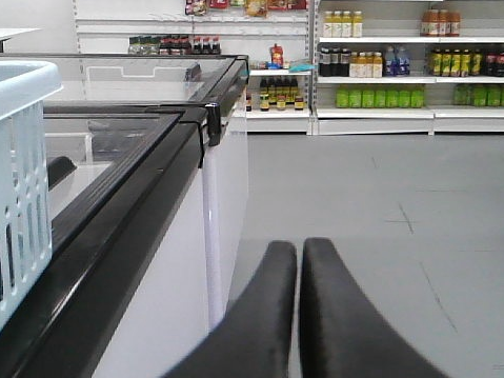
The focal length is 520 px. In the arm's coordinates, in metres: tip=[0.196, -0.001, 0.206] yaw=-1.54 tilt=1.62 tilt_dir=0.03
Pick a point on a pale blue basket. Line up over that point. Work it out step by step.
Pale blue basket: pixel (15, 200)
Going straight down, the gripper lands: below the image
Gap right in the image ≈ -0.171 m
Gap up in the image ≈ 0.195 m
Image right, in the arm's axes = (cos(yaw), sin(yaw)) = (cos(-1.54), sin(-1.54)) = (0.031, -1.000)
Image up, in the arm's axes = (-sin(yaw), cos(yaw)) = (1.000, 0.031)
Move = gap right * image right + gap up * image up = -0.171 * (0.031, -1.000) + 0.195 * (1.000, 0.031) = (0.190, 0.177) m
Target = tip + move = (0.196, -0.001) + (0.190, 0.177) = (0.386, 0.176) m
Distance to move = sqrt(0.190^2 + 0.177^2) = 0.260 m
Lined up before moving (within 0.02 m)? 0.260 >= 0.02, so no
